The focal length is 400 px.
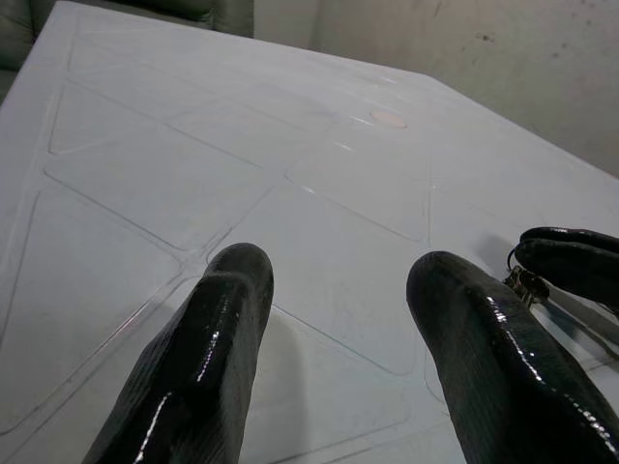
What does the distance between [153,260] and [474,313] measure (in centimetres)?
14.0

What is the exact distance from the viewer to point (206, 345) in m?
0.06

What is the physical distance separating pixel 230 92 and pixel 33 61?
7.04 inches

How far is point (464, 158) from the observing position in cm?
43.1

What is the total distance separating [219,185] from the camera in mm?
244

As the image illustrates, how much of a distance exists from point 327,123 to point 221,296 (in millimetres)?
365

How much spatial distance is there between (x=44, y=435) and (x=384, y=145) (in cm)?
35.4

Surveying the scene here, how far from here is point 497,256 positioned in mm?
251

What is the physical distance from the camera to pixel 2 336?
12.3 cm

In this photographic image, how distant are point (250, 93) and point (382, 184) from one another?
21.6 cm

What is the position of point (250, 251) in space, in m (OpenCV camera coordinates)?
(-0.016, 0.006, 0.100)

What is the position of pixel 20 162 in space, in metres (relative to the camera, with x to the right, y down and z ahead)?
(-0.158, -0.036, 0.211)

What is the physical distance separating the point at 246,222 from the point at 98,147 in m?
0.12

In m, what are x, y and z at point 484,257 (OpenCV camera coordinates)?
(0.106, 0.018, 0.247)

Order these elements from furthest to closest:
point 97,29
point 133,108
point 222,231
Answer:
1. point 97,29
2. point 133,108
3. point 222,231

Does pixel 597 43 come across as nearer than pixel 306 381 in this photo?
No

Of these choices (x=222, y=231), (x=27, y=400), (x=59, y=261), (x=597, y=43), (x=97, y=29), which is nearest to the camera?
(x=27, y=400)

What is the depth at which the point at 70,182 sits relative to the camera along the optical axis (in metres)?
0.21

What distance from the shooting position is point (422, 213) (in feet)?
0.93

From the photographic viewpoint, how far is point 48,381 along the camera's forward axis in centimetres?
11.4

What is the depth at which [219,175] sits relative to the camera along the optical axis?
255mm

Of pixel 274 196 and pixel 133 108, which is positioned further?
pixel 133 108

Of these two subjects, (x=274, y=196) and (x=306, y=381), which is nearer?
(x=306, y=381)
